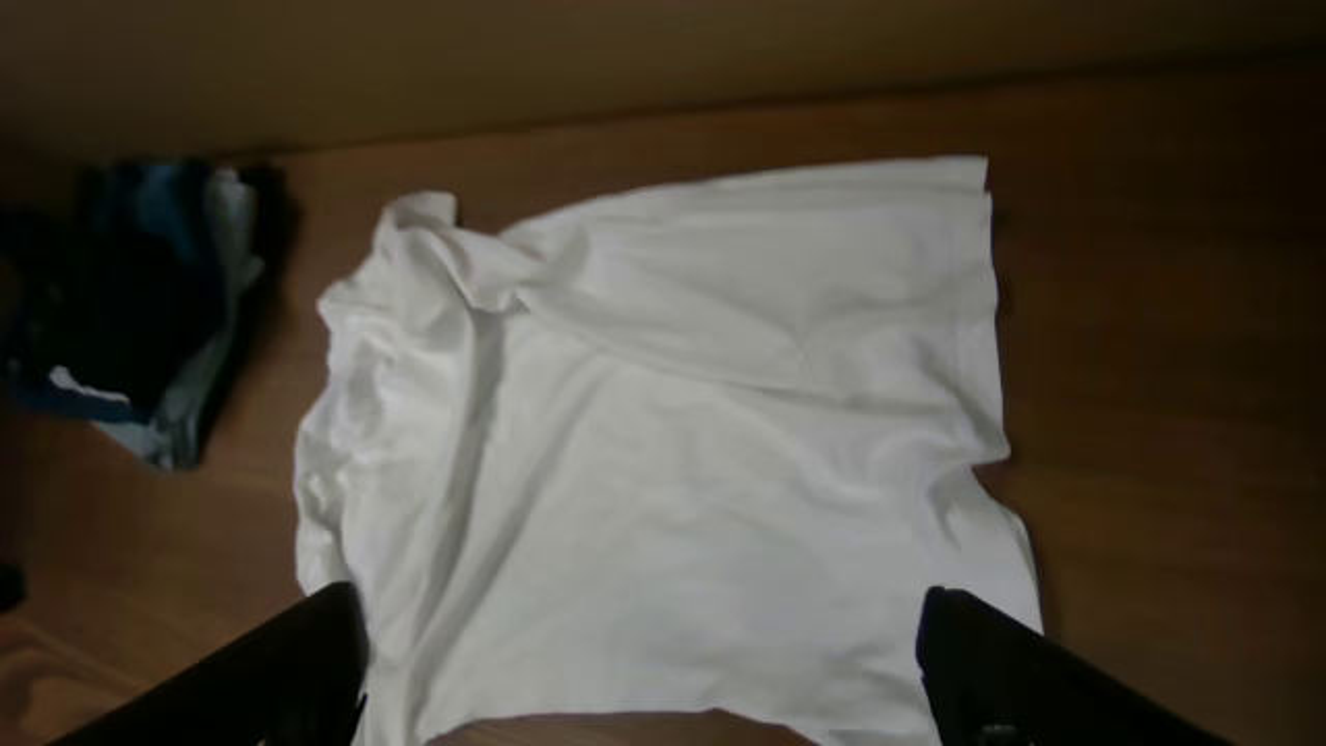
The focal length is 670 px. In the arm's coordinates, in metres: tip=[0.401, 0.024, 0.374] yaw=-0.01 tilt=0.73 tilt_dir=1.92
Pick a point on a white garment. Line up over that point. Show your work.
White garment: at (651, 427)
Going straight down, the gripper lands at: (833, 558)
Gap right in the image ≈ -0.133 m
Gap up in the image ≈ 0.098 m
Image right, in the arm's axes = (cos(yaw), sin(yaw)) = (cos(-0.01), sin(-0.01)) = (1.000, -0.010)
Image up, in the arm's axes = (-sin(yaw), cos(yaw)) = (0.010, 1.000)
Move = gap right * image right + gap up * image up = -0.133 * (1.000, -0.010) + 0.098 * (0.010, 1.000) = (-0.132, 0.099) m
Goal = tip + move = (0.401, 0.024) + (-0.132, 0.099) = (0.269, 0.123) m
Distance to move = sqrt((-0.132)^2 + 0.099^2) = 0.165 m
Lined up already (within 0.02 m)? 0.165 >= 0.02, so no
